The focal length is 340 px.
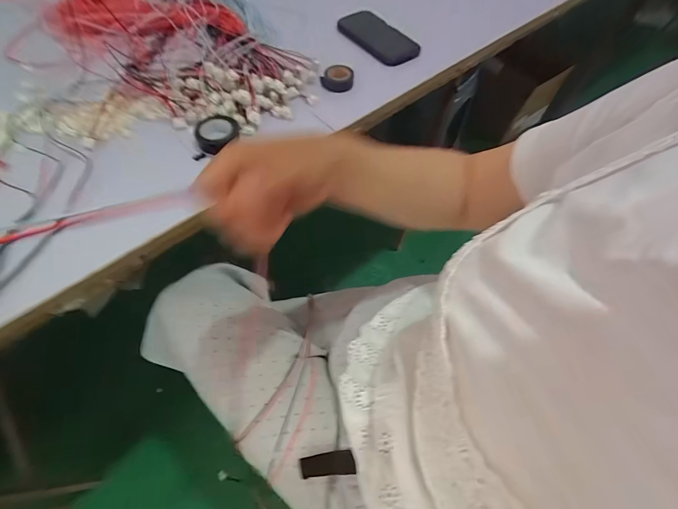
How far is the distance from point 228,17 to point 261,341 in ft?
2.059

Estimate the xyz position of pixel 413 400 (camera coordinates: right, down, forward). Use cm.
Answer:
(7.5, 14.8, 33.9)

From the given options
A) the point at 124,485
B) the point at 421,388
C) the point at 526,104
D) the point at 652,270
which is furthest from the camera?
the point at 526,104

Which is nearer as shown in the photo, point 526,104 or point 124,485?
point 124,485

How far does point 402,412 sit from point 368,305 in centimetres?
17.4

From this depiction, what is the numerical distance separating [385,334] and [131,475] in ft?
3.048

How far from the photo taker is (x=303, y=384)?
0.444m

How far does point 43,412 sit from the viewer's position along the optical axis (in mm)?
911

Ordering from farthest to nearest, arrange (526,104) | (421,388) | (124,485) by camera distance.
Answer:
(526,104) > (124,485) > (421,388)

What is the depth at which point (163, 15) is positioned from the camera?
648 millimetres

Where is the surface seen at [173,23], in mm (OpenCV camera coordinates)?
(-322, -449, 652)

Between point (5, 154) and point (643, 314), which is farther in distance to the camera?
point (5, 154)

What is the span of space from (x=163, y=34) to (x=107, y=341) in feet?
2.697

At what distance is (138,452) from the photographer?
3.124ft

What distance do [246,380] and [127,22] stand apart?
0.703 metres

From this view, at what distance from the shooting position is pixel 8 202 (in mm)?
426

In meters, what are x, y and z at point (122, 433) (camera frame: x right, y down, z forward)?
(-0.634, 0.525, 0.985)

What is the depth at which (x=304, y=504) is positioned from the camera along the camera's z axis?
40.5 centimetres

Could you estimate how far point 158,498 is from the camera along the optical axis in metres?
0.896

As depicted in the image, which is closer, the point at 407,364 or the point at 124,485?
the point at 407,364

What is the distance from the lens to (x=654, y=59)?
187.8 centimetres

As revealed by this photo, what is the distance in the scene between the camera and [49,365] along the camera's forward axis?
3.027ft

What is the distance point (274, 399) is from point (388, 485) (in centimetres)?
16.5
